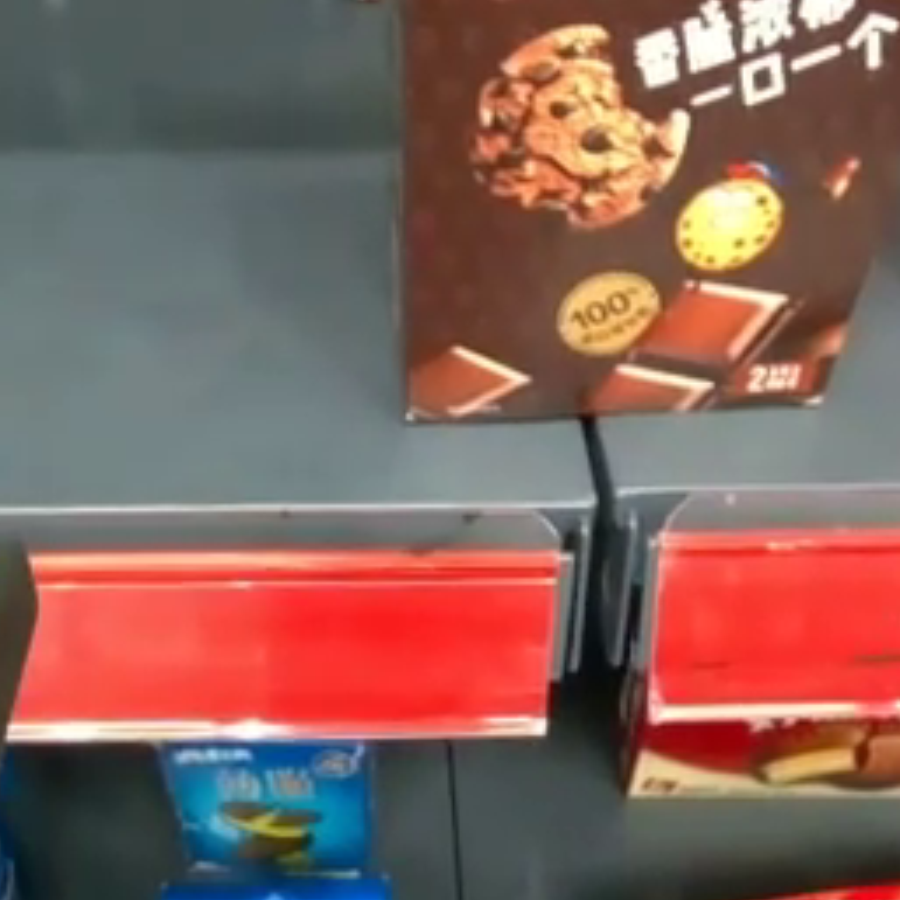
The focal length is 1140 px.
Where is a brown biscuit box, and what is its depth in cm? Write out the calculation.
Pixel: (660, 131)
Endpoints: (404, 206), (880, 206)
Size in pixels = 880 - 404 = 476 px
True size ≈ 8.1 cm
Depth = focal length · true size / size in pixels = 1140 · 8.1 / 476 = 19.4 cm
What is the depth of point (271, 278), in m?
0.26
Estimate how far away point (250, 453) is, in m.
0.23
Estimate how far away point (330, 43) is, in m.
0.33
